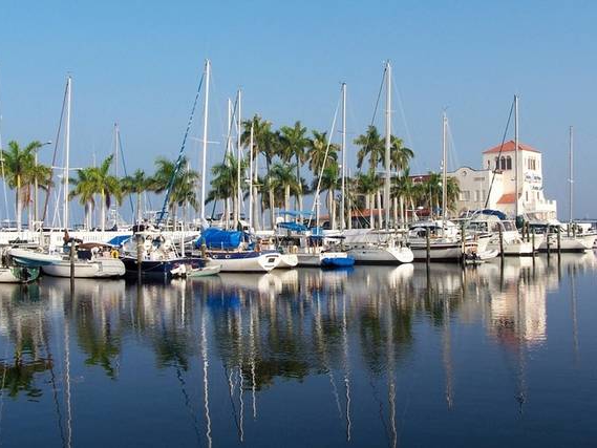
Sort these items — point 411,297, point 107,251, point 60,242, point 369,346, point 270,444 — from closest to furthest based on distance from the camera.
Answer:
1. point 270,444
2. point 369,346
3. point 411,297
4. point 107,251
5. point 60,242

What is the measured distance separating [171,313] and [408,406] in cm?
1979

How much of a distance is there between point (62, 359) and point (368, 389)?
10672 mm

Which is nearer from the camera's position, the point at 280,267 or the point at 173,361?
the point at 173,361

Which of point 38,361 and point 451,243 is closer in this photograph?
point 38,361

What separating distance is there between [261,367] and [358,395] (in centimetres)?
435

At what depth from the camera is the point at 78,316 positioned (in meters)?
35.6

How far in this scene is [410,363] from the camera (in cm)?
2430

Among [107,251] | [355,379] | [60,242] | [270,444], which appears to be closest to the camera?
[270,444]

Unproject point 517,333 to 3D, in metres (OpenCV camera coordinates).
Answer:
(8.61, 4.29, 30.13)

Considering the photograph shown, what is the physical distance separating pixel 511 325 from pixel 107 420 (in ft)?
63.2

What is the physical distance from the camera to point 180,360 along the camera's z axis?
82.7 ft

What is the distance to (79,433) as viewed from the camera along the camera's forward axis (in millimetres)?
17265

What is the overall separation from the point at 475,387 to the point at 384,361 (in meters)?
4.31

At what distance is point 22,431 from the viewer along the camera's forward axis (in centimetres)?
1741

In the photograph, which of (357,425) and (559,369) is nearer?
(357,425)

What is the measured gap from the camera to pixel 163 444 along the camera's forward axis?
1645cm

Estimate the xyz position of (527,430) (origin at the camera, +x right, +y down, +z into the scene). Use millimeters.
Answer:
(5034, 4550, 16879)

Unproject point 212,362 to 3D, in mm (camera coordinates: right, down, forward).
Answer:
(-2747, 4425, 24680)

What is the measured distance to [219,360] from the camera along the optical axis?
25.0 meters

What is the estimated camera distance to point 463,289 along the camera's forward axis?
48.0 meters

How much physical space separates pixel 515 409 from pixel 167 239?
42.4 metres

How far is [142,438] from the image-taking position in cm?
1685
